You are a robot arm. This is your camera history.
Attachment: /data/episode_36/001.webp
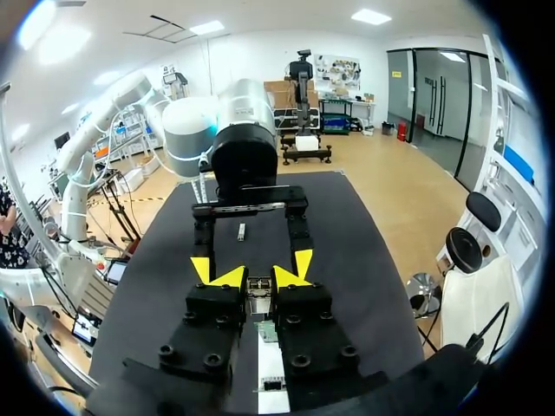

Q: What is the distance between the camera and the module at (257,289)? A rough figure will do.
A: Seen from the camera, the module at (257,289) lies at a depth of 0.1 m.
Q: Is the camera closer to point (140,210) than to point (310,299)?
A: no
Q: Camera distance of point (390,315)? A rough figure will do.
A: The distance from the camera to point (390,315) comes out to 0.2 m.
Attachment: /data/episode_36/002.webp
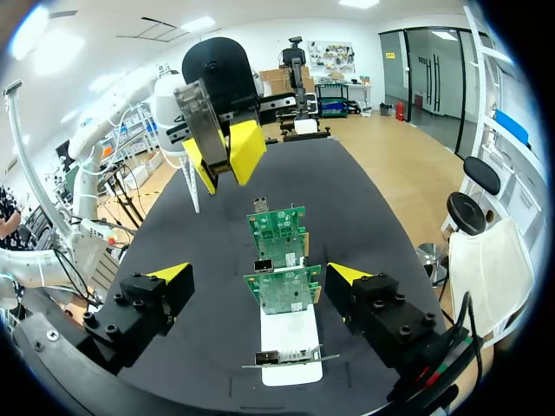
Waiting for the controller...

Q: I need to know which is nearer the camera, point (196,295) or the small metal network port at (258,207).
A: Of point (196,295) and the small metal network port at (258,207), the shallower in depth is the small metal network port at (258,207).
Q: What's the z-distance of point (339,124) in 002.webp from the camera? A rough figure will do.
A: The distance from the camera to point (339,124) in 002.webp comes out to 2.9 m.
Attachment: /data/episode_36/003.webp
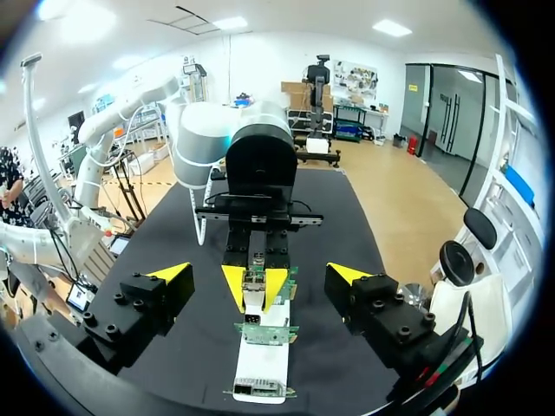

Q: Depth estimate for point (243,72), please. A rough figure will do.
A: The photo places point (243,72) at a depth of 3.0 m.
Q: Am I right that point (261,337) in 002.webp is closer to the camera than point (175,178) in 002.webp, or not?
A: yes
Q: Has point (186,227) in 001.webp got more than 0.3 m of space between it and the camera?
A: yes
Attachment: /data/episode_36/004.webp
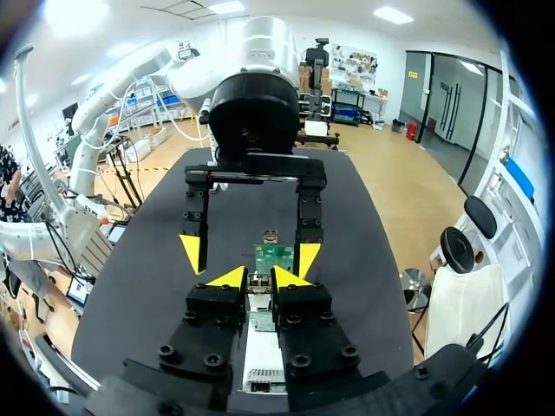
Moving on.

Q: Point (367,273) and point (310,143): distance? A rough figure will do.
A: distance from point (367,273) to point (310,143) is roughly 2.3 m
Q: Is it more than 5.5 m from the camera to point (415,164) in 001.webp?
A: no
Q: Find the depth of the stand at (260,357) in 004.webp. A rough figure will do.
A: Seen from the camera, the stand at (260,357) in 004.webp lies at a depth of 0.2 m.
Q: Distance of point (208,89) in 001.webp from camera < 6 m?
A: yes
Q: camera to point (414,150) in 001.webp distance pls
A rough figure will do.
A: Point (414,150) in 001.webp lies at roughly 2.6 m from the camera.
